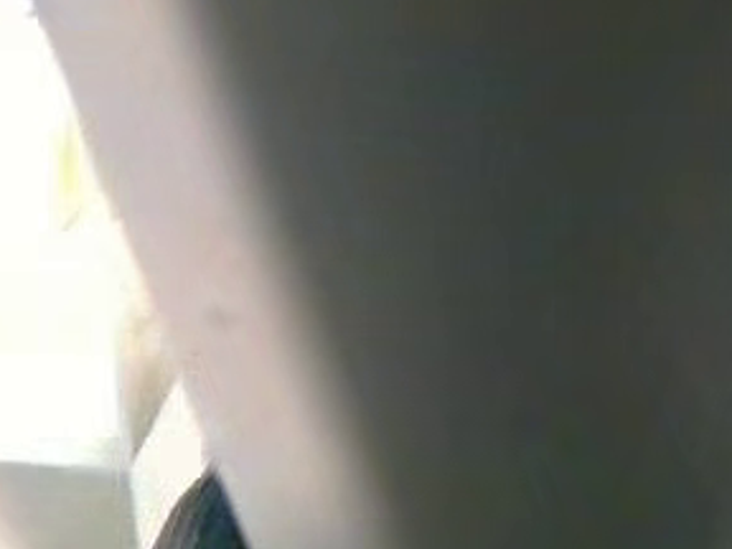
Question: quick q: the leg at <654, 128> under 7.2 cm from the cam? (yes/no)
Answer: Yes

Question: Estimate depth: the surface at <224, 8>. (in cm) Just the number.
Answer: 4.3

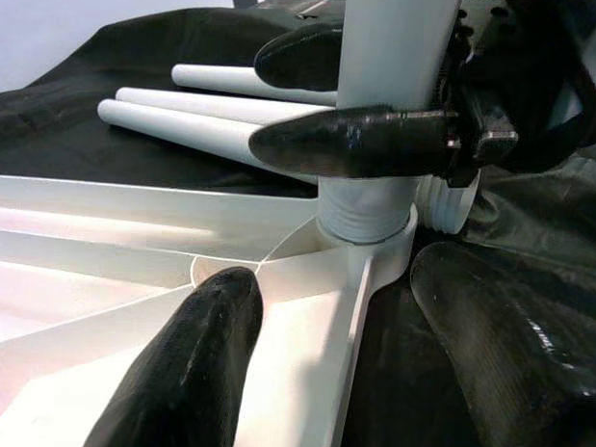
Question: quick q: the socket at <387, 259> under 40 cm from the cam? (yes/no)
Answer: Yes

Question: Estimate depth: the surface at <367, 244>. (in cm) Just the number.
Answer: 18.8

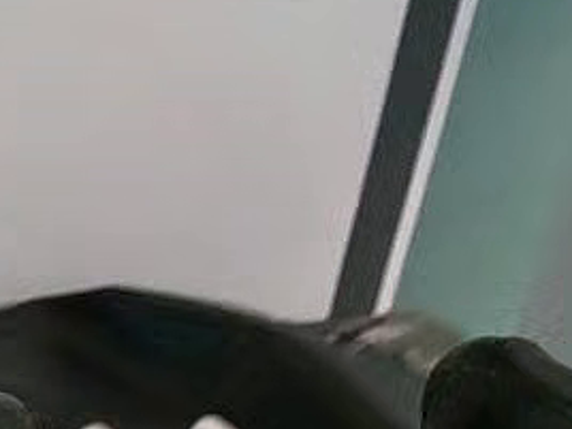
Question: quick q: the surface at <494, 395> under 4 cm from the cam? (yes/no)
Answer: No

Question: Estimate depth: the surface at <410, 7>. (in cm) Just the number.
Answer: 87.4

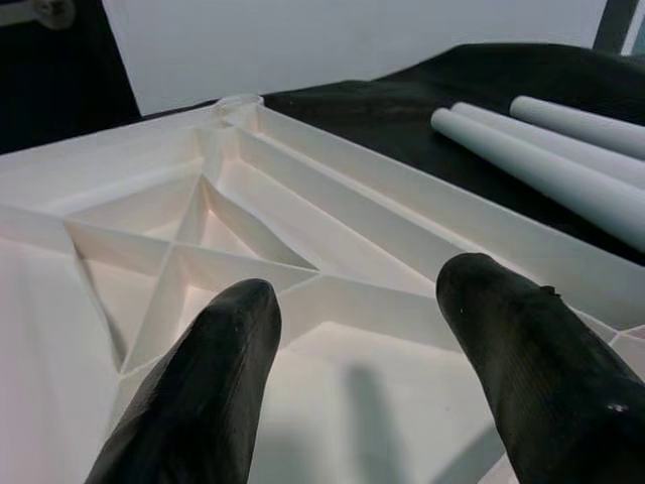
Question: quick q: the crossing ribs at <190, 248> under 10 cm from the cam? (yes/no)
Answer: No

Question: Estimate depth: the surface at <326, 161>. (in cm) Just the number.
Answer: 35.5

